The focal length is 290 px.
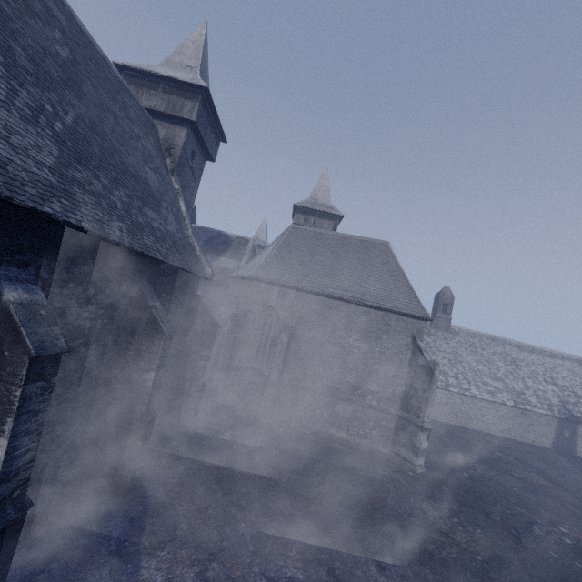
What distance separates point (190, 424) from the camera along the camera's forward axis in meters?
13.5

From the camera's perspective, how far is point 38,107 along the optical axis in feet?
18.8

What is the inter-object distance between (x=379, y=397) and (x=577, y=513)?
1092 centimetres

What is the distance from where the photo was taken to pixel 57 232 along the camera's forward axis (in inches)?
214

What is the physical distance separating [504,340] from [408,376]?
2475cm

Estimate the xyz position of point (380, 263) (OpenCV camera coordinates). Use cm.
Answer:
(557, -172, 1809)

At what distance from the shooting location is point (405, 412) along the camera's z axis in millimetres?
14883

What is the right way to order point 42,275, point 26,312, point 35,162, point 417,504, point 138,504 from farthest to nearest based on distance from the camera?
point 417,504 → point 138,504 → point 42,275 → point 35,162 → point 26,312

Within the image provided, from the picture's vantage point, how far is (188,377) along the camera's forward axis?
13.3 meters

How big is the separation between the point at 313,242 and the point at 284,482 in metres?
13.5

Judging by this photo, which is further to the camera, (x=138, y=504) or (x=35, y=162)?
(x=138, y=504)

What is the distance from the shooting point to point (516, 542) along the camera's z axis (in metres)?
10.8

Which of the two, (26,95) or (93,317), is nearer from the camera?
(26,95)

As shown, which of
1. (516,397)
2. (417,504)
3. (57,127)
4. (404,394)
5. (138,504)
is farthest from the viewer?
(516,397)

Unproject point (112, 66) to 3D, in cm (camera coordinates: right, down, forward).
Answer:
(-633, -794, 1030)

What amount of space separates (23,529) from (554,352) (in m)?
43.8

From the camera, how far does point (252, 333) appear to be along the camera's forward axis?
55.8 ft

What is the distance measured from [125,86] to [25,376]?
449 inches

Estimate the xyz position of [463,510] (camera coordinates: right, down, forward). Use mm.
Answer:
(7148, 9109, 12070)

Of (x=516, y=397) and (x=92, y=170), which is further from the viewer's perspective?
(x=516, y=397)

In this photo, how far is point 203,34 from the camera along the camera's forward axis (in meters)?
15.4

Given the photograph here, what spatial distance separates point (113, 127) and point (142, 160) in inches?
64.3

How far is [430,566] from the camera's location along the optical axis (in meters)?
8.60
